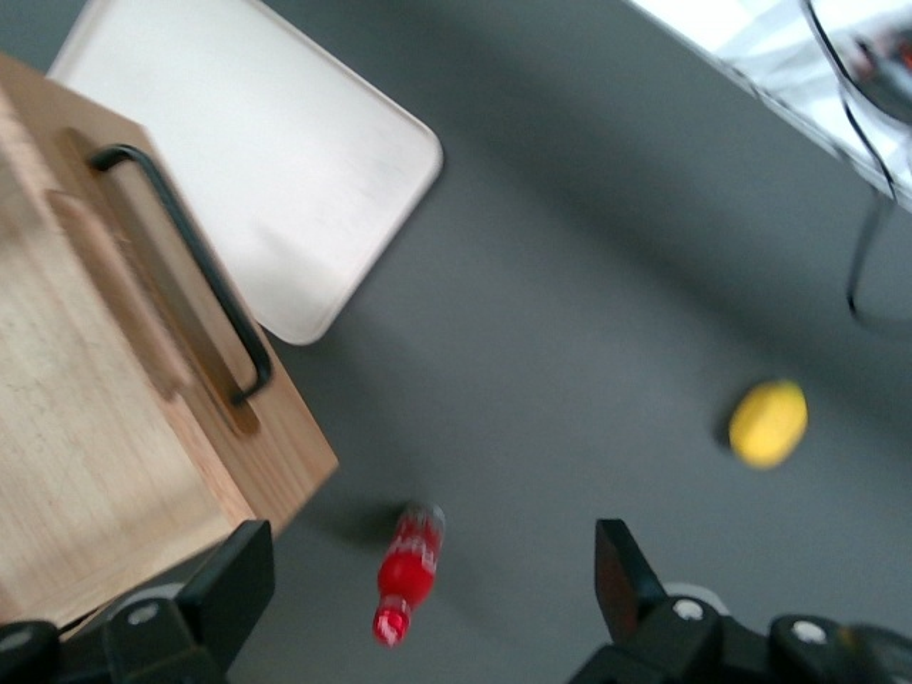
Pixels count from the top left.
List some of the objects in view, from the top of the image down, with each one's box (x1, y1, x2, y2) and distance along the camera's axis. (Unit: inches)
- white tray: [50, 0, 442, 343]; 22.4 in
- wooden drawer box: [0, 54, 336, 624]; 15.2 in
- yellow lemon: [730, 380, 808, 469]; 21.1 in
- red soda bottle: [373, 504, 445, 647]; 19.2 in

